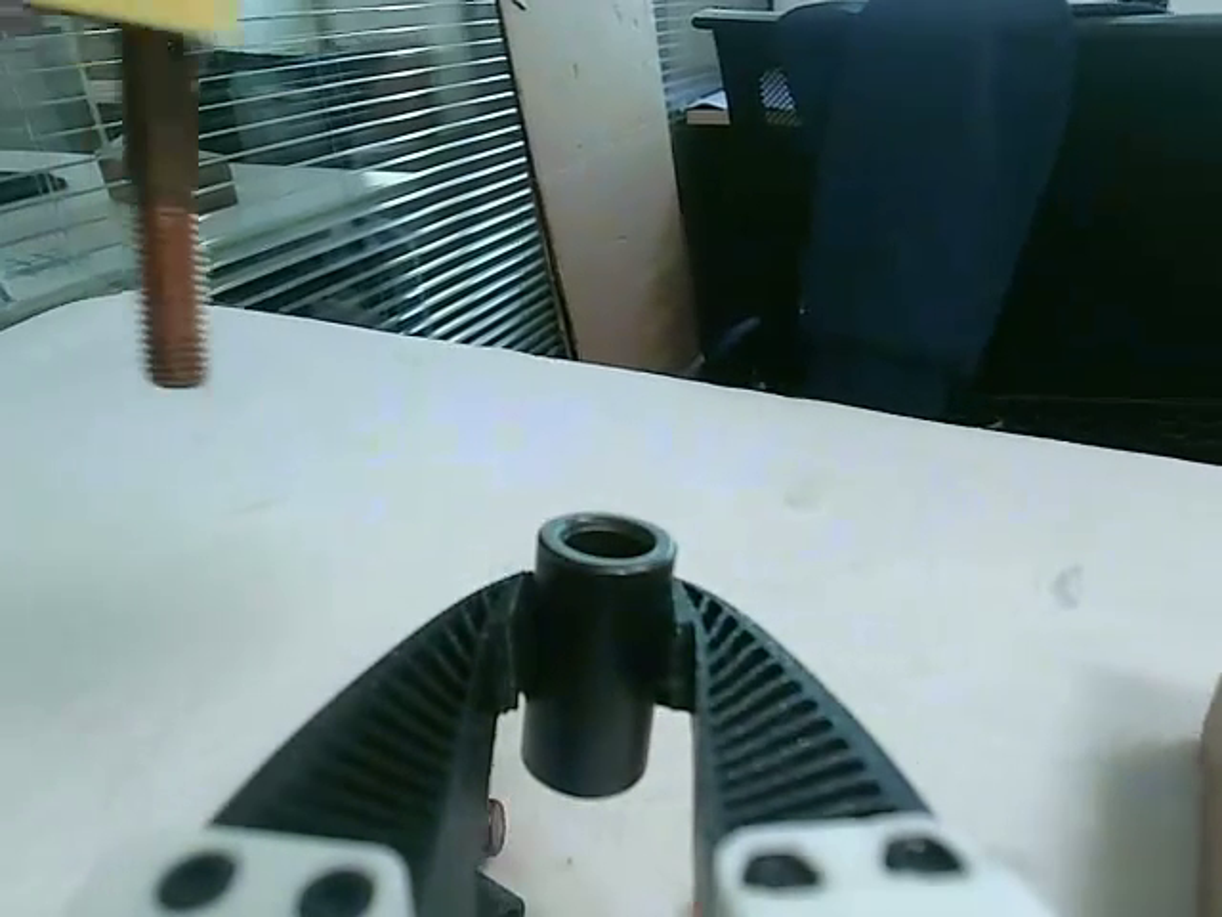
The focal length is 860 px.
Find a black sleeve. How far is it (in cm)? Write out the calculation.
Location: (598, 711)
Endpoints: (587, 797), (604, 515)
Apparent size = √((604 - 587)² + (797 - 515)²) = 283 px
Real size ≈ 4.1 cm
Distance = focal length · real size / apparent size = 860 · 4.1 / 283 = 12.5 cm
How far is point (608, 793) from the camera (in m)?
0.128
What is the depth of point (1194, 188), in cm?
50.5
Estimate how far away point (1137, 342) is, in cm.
60.5
